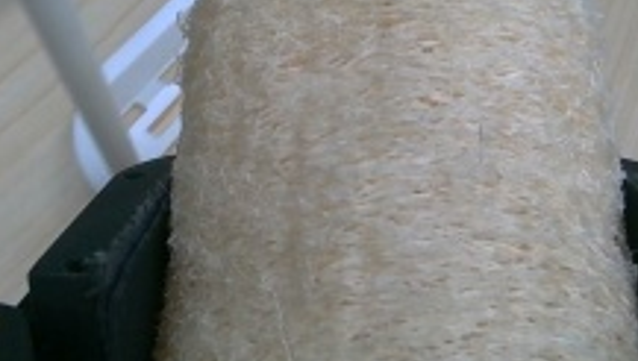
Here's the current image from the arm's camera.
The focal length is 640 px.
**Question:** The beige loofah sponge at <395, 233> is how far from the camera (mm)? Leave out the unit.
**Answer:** 56

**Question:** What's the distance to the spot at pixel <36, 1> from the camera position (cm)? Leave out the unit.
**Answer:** 9.9

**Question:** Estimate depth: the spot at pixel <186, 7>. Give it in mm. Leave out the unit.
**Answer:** 191

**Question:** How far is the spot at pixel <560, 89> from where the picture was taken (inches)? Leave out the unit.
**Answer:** 2.5

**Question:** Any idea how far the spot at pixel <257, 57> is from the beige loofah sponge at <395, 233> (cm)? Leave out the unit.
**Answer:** 2.3

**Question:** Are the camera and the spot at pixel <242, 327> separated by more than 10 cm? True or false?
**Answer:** False

